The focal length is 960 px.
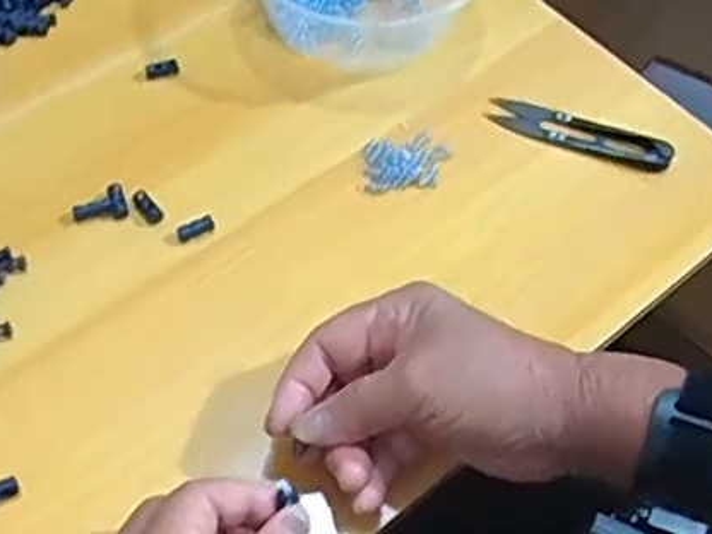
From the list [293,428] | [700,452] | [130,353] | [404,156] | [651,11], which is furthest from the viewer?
[651,11]

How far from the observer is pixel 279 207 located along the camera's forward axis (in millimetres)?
495

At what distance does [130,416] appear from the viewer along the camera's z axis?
42.7 centimetres

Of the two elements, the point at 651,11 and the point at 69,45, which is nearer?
the point at 69,45

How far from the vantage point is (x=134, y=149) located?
19.93 inches

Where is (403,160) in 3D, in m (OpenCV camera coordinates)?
(0.025, -0.056, 0.506)

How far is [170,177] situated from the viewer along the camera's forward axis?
1.639ft

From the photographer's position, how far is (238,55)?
21.60 inches

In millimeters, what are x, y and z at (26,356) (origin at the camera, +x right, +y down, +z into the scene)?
(-151, 41, 439)

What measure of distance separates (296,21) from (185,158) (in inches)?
4.42

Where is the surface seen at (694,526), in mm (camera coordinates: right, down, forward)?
(122, 94, 346)

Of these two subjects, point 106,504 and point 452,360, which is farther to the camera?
point 106,504

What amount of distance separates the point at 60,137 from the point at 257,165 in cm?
10.5

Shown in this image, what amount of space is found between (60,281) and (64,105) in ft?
0.370

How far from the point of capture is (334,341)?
407 millimetres

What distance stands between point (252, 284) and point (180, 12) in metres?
0.189

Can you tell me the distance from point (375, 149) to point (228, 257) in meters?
0.098

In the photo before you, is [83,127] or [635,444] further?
[83,127]

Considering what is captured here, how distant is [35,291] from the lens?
0.457m

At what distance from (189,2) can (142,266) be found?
18.1 centimetres

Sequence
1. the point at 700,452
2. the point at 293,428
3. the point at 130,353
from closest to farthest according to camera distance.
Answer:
the point at 700,452
the point at 293,428
the point at 130,353

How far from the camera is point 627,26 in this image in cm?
132.9

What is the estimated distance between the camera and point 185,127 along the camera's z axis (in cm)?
52.0
